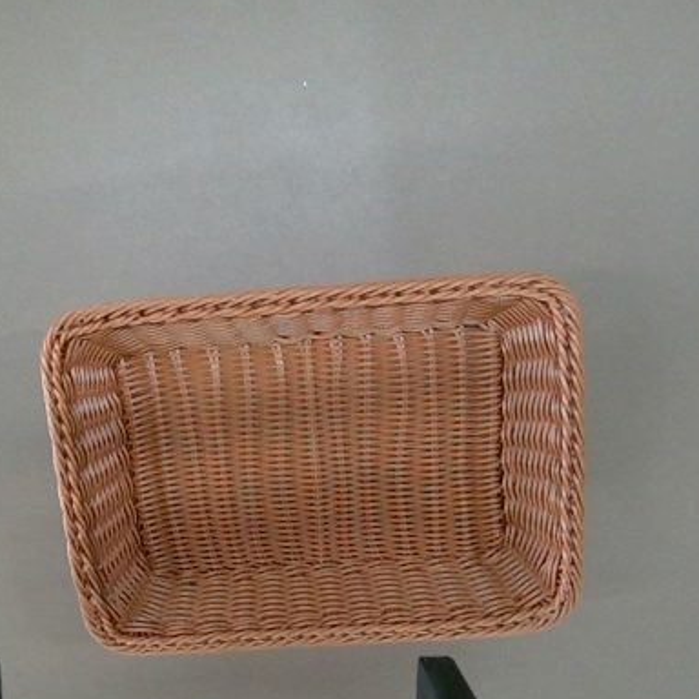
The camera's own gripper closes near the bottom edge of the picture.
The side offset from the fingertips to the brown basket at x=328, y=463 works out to 63 mm to the right.
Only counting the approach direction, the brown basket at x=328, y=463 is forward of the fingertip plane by 345 mm.
